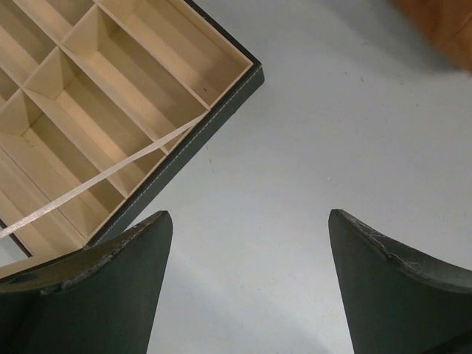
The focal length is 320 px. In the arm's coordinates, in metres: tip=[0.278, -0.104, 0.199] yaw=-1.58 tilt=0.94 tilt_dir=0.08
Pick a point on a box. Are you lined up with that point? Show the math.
Box: pixel (55, 112)
Going straight down, the gripper lands at: (274, 206)
Gap right in the image ≈ -0.228 m
Gap up in the image ≈ 0.101 m
Image right, in the arm's axes = (cos(yaw), sin(yaw)) = (cos(-1.58), sin(-1.58)) = (-0.009, -1.000)
Image up, in the arm's axes = (-sin(yaw), cos(yaw)) = (1.000, -0.009)
Move = gap right × image right + gap up × image up = -0.228 × (-0.009, -1.000) + 0.101 × (1.000, -0.009) = (0.103, 0.227) m
Target = tip + move = (0.278, -0.104) + (0.103, 0.227) = (0.381, 0.123) m
Distance to move = √(0.103² + 0.227²) = 0.249 m
Lined up (within 0.02 m)? 0.249 ≥ 0.02, so no
